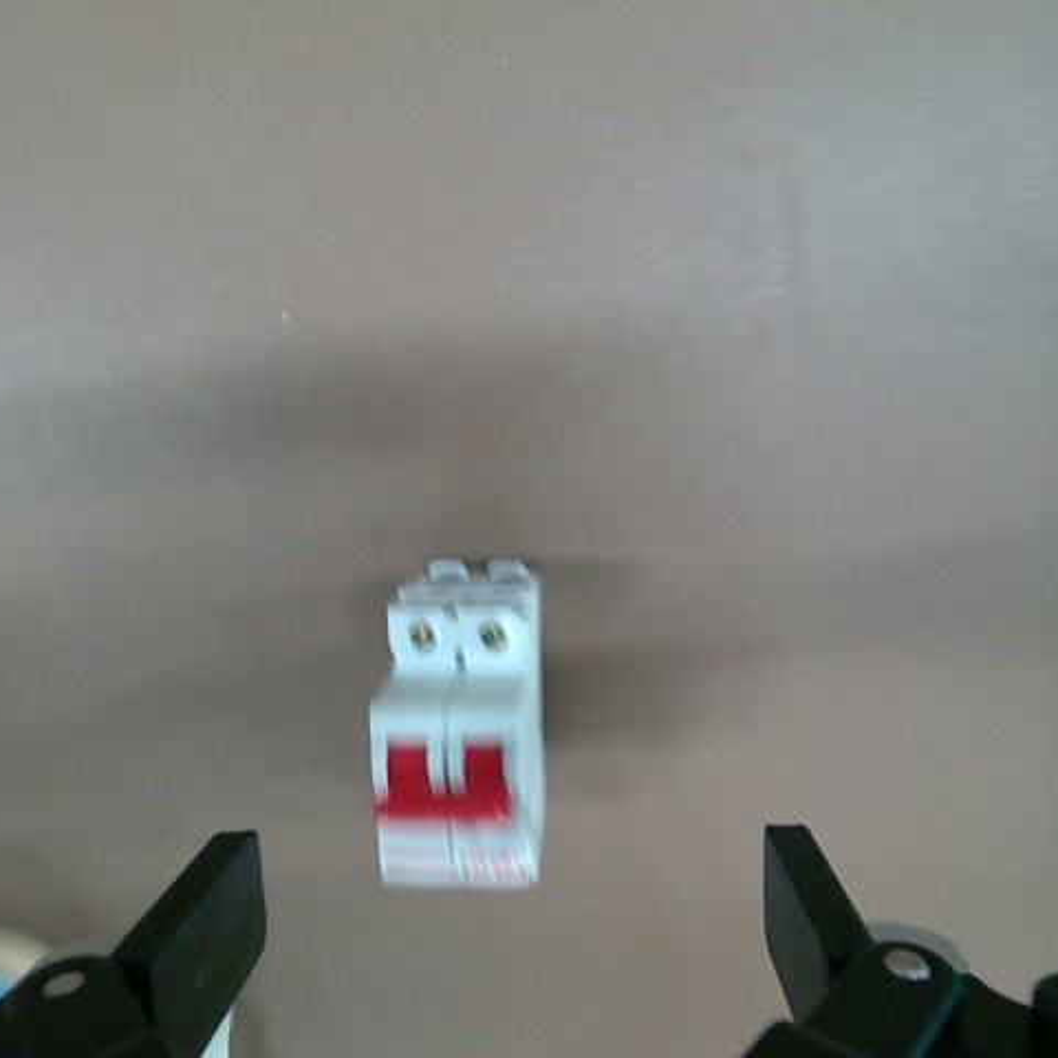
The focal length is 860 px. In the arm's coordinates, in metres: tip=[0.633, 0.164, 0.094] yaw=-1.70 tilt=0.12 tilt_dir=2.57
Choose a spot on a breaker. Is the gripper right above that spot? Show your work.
Breaker: pixel (455, 717)
Going straight down, the gripper lands at: (528, 757)
Offset right in the picture ≈ -0.016 m
Offset up in the picture ≈ 0.010 m
Picture right, in the arm's axes = (cos(yaw), sin(yaw)) = (cos(-1.70), sin(-1.70)) = (-0.129, -0.992)
Picture up, in the arm's axes = (-sin(yaw), cos(yaw)) = (0.992, -0.129)
Move = offset right × picture right + offset up × picture up = -0.016 × (-0.129, -0.992) + 0.010 × (0.992, -0.129) = (0.012, 0.015) m
Goal = tip + move = (0.633, 0.164) + (0.012, 0.015) = (0.645, 0.179) m
Length of the move = √(0.012² + 0.015²) = 0.019 m
Lined up (within 0.02 m)? 0.019 < 0.02, so yes
